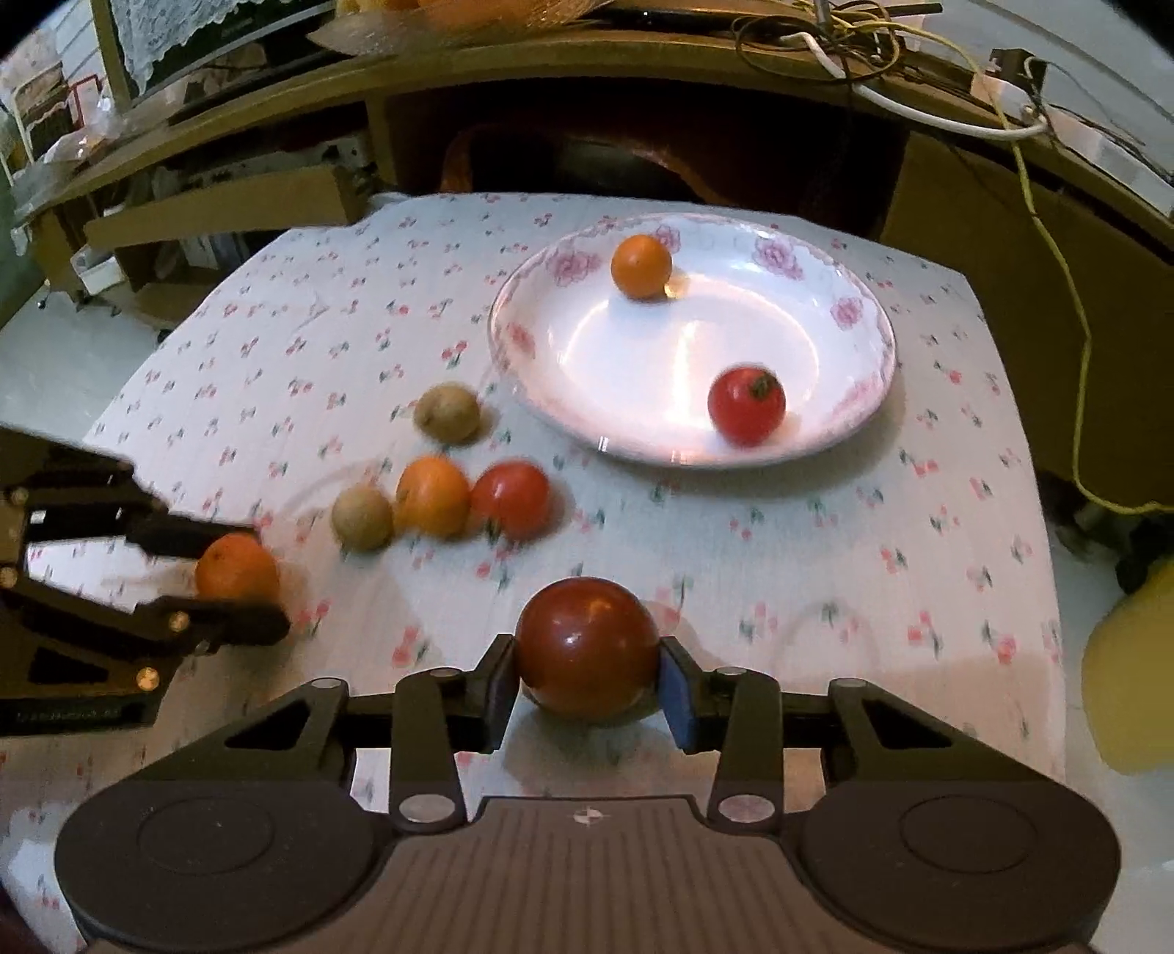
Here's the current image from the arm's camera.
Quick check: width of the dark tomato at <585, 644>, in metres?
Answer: 0.03
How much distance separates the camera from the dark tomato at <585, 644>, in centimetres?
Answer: 12
